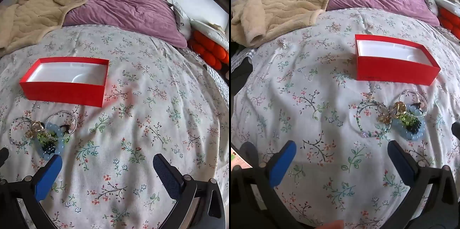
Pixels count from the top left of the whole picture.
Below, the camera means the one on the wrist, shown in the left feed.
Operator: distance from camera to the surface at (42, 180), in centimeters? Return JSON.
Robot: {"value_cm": 5.6}
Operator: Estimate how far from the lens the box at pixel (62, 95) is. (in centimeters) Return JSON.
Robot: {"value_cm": 18.9}
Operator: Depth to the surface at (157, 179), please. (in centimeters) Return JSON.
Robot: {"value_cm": 15.1}
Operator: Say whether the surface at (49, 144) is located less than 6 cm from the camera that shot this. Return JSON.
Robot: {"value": false}
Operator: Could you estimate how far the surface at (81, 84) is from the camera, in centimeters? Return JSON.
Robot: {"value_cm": 16.6}
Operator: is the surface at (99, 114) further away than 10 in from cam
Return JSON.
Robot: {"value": false}
